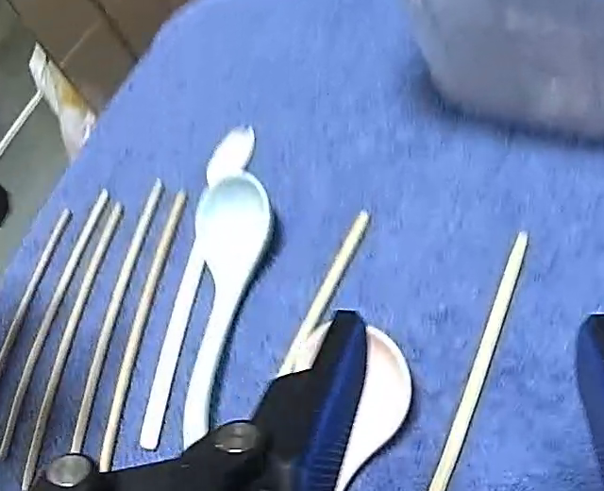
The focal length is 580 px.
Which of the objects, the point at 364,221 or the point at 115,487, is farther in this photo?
the point at 364,221

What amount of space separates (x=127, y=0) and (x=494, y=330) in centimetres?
57.4

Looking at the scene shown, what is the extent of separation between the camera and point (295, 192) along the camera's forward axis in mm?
328

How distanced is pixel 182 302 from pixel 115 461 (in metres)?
0.097

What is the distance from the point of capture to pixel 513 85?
0.251m

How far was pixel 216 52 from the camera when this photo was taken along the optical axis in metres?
0.450

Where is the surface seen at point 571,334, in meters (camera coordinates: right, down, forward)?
(0.106, 0.038, 0.215)

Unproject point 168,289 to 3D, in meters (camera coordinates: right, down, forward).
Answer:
(-0.079, 0.026, 0.336)

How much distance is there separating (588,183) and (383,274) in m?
0.106

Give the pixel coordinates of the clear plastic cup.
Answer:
[543, 5]

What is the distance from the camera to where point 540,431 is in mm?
203

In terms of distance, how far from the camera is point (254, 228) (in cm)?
30.3

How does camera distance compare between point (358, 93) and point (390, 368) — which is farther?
point (358, 93)

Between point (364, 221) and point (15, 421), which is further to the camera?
point (15, 421)

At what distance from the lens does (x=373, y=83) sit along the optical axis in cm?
34.5

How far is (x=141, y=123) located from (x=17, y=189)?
2.842ft

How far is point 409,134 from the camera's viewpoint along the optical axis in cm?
31.1

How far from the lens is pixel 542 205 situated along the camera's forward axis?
251 mm
